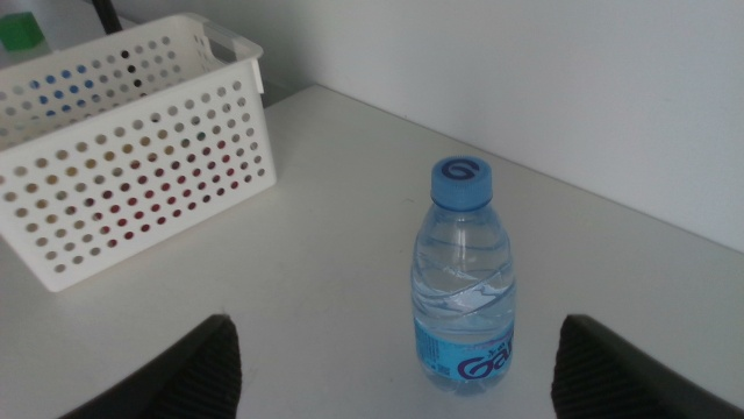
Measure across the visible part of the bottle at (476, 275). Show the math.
True span: about 5.8 cm
Edge pixels: (410, 275), (514, 275)
Span in pixels = 514 - 410 = 104 px
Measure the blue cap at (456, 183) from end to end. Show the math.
True span: about 3.1 cm
Edge pixels: (431, 183), (491, 183)
Span in pixels = 491 - 431 = 60 px
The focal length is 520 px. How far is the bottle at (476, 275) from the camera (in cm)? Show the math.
Depth = focal length * true span / span in pixels = 520 * 5.8 / 104 = 29.0 cm
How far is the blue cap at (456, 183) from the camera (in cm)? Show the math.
Depth = focal length * true span / span in pixels = 520 * 3.1 / 60 = 26.9 cm
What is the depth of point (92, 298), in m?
0.473
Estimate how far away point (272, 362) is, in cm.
39.9
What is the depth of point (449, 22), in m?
0.537
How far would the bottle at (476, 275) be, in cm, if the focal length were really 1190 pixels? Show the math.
Depth = focal length * true span / span in pixels = 1190 * 5.8 / 104 = 66.4 cm
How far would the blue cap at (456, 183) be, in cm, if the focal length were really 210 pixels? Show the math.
Depth = focal length * true span / span in pixels = 210 * 3.1 / 60 = 10.8 cm
